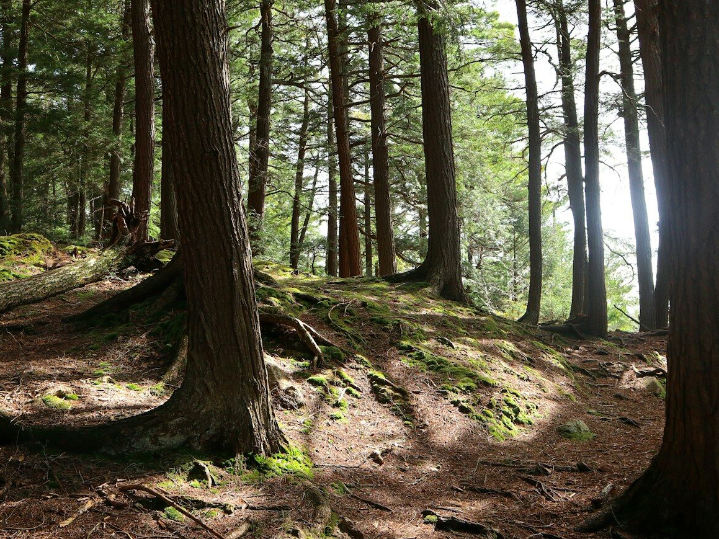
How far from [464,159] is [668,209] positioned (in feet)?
46.2

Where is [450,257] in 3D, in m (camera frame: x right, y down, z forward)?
(1.72, -0.23, 11.91)

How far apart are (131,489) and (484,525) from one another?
266 centimetres

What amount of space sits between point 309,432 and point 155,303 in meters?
3.11

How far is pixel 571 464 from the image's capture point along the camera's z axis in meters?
6.33

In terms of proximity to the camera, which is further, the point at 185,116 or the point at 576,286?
the point at 576,286

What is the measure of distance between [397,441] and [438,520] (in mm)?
1842

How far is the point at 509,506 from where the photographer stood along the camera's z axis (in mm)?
5224

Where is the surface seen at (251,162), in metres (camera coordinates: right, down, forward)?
(-3.38, -3.33, 18.06)

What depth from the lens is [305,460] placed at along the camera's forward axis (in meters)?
5.38

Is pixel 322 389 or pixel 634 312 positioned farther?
pixel 634 312

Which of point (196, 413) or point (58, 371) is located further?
point (58, 371)

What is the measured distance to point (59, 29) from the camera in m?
16.6

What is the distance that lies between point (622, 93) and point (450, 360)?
8587 millimetres

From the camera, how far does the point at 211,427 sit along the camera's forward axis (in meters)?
4.91

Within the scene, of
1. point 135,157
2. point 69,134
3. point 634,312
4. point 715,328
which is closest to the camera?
point 715,328

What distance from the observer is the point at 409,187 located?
1967 cm

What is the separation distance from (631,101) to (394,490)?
957 cm

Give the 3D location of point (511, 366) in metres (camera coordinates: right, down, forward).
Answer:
(2.23, 1.46, 9.38)

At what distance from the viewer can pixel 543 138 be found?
1702 centimetres

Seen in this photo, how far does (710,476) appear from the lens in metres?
4.23

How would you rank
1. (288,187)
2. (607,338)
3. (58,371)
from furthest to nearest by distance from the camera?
(288,187) → (607,338) → (58,371)

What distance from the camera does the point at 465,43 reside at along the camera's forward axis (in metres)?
16.2
